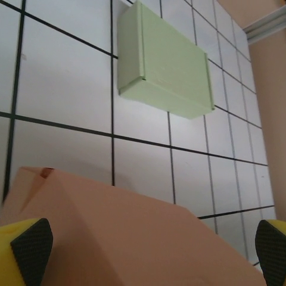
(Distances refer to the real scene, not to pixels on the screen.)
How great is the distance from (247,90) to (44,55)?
1.724 feet

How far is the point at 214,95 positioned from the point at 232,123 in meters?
0.078

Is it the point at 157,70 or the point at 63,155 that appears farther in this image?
the point at 157,70

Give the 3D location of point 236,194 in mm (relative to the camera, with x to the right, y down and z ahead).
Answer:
(176, 97, 437)

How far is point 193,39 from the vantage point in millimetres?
443

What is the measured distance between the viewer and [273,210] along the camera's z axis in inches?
22.20

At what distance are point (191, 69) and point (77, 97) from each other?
171mm

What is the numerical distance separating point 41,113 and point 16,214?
9.2 centimetres

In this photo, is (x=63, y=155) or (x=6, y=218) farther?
(x=63, y=155)

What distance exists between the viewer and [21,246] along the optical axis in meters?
0.076

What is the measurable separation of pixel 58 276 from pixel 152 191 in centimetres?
20.1

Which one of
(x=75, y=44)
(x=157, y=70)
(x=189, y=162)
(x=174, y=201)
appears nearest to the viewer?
(x=75, y=44)

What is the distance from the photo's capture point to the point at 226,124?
468 millimetres

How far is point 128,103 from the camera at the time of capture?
288 mm

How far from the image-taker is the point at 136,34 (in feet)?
0.867

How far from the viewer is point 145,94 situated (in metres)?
0.282

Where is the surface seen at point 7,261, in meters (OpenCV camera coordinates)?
(-0.039, 0.034, 0.069)

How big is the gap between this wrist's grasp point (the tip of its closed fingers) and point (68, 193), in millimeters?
55

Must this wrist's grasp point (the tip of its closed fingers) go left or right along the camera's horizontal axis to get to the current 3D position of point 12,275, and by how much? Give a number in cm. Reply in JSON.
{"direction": "left", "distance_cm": 4.4}

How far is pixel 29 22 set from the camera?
21.8 centimetres

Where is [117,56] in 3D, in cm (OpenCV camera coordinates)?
(-3.1, -10.6, 28.9)

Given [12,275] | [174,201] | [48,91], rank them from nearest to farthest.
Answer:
[12,275]
[48,91]
[174,201]

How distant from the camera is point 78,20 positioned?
0.848 feet

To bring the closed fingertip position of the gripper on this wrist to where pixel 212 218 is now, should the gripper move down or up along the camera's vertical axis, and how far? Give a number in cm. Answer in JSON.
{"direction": "down", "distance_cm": 8.4}

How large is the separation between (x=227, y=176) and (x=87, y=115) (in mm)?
295

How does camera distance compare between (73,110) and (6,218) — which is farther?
(73,110)

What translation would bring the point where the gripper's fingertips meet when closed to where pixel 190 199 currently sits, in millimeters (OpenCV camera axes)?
(64, 46, 242)
